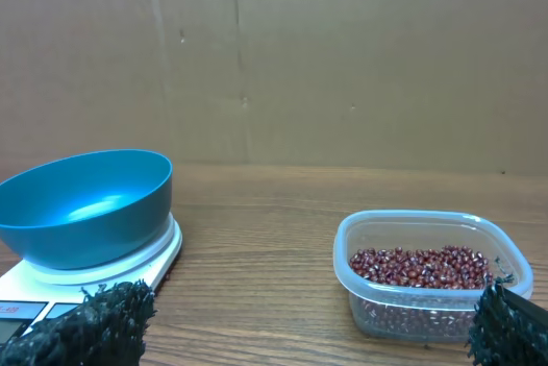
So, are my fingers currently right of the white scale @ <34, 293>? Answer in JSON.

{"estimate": true}

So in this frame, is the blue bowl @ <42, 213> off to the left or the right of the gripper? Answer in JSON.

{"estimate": "left"}

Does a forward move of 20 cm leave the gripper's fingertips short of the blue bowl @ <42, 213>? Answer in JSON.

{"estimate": true}

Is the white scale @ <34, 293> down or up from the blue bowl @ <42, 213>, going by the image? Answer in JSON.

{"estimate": "down"}

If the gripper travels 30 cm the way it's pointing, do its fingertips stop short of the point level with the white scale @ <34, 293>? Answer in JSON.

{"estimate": false}

